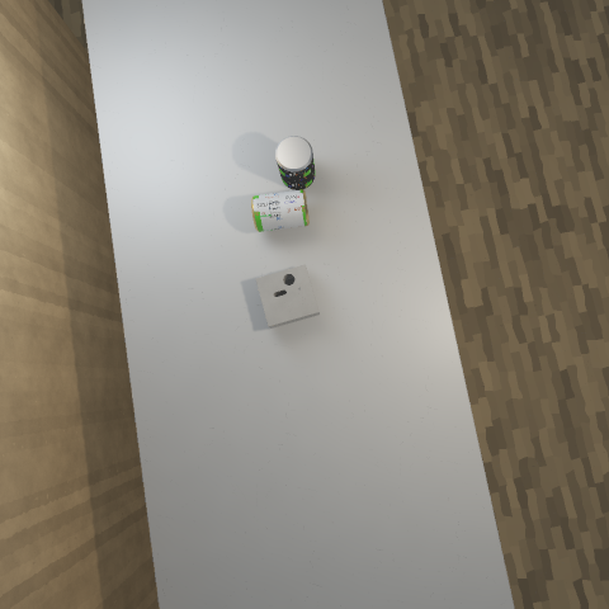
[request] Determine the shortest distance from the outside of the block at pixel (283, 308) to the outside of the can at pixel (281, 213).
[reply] approx. 8 cm
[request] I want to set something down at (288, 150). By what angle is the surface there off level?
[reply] approx. 0°
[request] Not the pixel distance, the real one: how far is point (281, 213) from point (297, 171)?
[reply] approx. 9 cm
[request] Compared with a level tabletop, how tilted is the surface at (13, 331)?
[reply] approx. 90°
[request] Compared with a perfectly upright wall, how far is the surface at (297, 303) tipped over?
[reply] approx. 90°
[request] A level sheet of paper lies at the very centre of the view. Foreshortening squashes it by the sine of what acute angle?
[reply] approx. 81°
